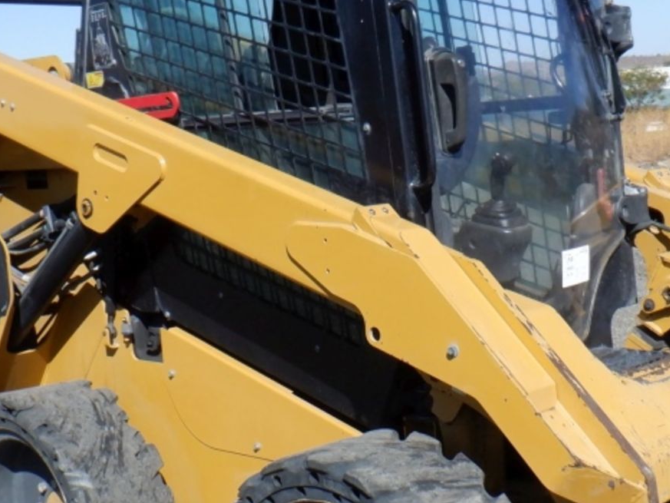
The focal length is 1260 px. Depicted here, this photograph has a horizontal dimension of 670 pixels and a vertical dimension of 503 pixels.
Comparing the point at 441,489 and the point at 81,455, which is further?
the point at 81,455

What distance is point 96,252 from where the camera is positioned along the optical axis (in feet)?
13.1

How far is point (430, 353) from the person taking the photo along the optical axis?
289 cm

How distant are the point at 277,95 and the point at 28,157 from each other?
1.15m

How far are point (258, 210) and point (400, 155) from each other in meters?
0.39

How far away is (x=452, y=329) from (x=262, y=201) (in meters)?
0.66

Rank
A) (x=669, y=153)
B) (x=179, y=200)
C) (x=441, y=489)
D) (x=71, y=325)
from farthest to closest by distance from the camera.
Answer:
(x=669, y=153)
(x=71, y=325)
(x=179, y=200)
(x=441, y=489)

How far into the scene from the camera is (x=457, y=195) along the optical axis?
3.37 meters

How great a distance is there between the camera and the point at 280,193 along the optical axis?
317cm

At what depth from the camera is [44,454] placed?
3797 millimetres

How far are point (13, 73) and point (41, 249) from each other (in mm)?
651

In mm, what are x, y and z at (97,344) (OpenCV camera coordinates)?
(-774, 306, 4153)

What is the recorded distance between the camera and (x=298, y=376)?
141 inches

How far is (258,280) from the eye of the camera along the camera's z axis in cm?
368

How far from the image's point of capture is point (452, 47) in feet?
11.3

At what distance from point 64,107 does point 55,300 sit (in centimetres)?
82

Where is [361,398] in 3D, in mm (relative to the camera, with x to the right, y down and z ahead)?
(73, 402, 3415)

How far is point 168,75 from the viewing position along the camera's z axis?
392 cm

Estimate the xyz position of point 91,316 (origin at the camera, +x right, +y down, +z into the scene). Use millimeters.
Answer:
(-794, 213, 4161)

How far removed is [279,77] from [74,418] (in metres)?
1.21

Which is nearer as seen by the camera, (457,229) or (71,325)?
(457,229)

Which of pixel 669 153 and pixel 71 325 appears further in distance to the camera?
pixel 669 153

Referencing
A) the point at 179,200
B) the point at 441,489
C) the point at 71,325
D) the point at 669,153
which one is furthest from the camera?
the point at 669,153
